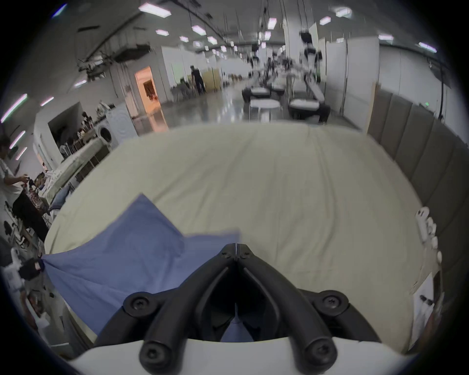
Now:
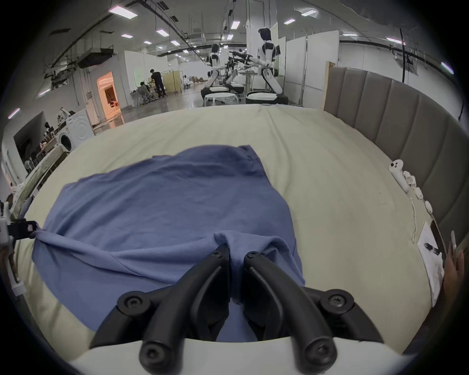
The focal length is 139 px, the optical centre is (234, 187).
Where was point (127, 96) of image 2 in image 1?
[167, 92]
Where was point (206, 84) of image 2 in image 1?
[247, 85]
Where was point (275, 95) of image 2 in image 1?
[317, 104]
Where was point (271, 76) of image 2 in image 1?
[314, 83]
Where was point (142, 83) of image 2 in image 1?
[182, 79]
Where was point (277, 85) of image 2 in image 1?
[319, 93]
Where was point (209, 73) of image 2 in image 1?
[250, 74]
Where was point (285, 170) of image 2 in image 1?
[329, 220]
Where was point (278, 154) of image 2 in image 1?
[326, 201]
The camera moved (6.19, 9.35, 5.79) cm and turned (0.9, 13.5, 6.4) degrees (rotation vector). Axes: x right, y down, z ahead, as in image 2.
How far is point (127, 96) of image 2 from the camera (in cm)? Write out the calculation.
Match in image 1: (167, 92)
Lens distortion: too large to triangulate
Depth ≈ 428.7 cm
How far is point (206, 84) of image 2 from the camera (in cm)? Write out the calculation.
Match in image 1: (247, 85)
Lens distortion: too large to triangulate
Depth ≈ 290.2 cm
